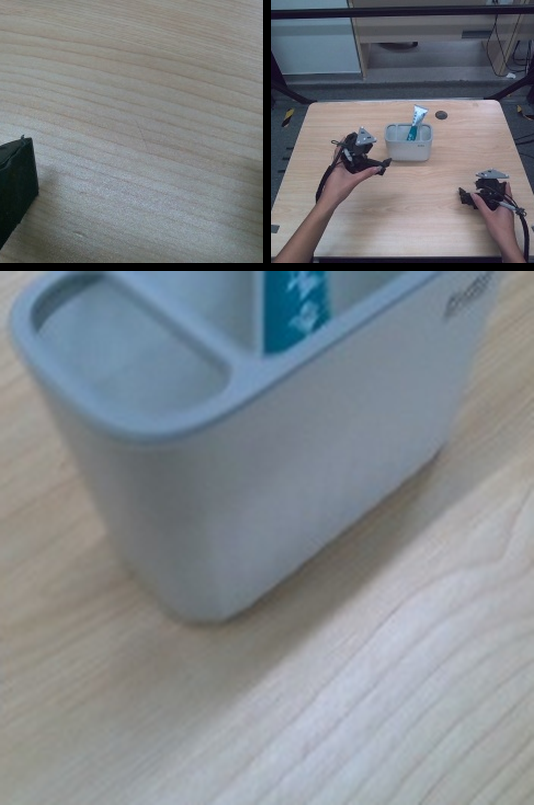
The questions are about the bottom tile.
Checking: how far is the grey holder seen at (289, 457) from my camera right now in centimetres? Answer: Approximately 18.5cm
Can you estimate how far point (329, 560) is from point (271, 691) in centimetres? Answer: Approximately 5.7cm
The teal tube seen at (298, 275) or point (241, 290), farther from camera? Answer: Point (241, 290)
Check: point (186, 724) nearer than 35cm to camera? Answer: Yes
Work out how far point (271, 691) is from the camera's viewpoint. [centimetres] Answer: Approximately 23.1cm
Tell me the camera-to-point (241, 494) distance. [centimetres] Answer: Approximately 18.3cm
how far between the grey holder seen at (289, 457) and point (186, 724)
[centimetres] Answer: Approximately 10.2cm
